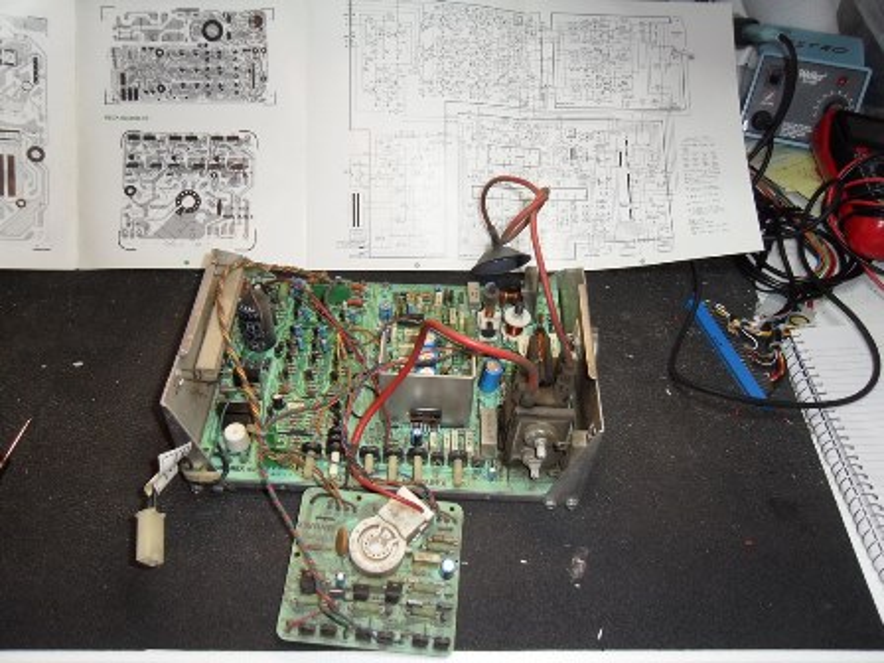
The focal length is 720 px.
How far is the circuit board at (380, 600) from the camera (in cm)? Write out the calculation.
Opposite edges: (288, 561), (459, 580)
Physical size ~ 11.8 cm
Size in pixels = sqrt((459 - 288)**2 + (580 - 561)**2) = 172 px
Distance = focal length * physical size / size in pixels = 720 * 11.8 / 172 = 49.4 cm
